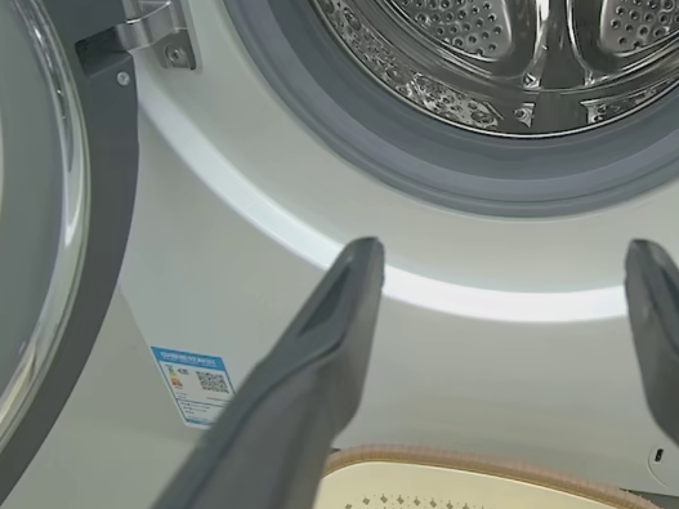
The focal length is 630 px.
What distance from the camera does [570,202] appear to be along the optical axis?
1.226ft

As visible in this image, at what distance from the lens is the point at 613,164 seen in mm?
346

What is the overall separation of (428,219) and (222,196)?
0.436 ft

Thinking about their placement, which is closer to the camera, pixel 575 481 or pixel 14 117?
pixel 14 117

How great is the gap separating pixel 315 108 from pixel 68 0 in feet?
0.44

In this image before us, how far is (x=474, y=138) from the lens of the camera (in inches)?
15.71

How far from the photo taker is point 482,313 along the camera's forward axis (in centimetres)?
43.9

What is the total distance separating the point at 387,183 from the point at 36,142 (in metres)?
0.19

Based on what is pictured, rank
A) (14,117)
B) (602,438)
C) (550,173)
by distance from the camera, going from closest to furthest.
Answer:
(14,117), (550,173), (602,438)

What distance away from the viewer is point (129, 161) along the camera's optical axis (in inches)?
14.94

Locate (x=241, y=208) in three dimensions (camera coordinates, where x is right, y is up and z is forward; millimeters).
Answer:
(-62, 31, 443)

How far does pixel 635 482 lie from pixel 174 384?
398 mm

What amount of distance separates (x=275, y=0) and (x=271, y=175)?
0.396 ft

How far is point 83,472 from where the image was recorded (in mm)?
677

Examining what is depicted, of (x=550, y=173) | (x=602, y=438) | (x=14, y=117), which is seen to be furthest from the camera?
(x=602, y=438)

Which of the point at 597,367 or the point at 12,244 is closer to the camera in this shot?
the point at 12,244

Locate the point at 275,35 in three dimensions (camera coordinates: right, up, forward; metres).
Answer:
(-0.037, 0.123, 0.366)

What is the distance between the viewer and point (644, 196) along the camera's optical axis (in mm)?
354

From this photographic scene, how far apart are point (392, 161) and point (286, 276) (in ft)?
0.40

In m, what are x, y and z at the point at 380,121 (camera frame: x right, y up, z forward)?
(0.024, 0.082, 0.395)

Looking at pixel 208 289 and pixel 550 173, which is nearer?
pixel 550 173

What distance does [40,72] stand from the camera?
30.3 cm

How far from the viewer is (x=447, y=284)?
45.1 centimetres
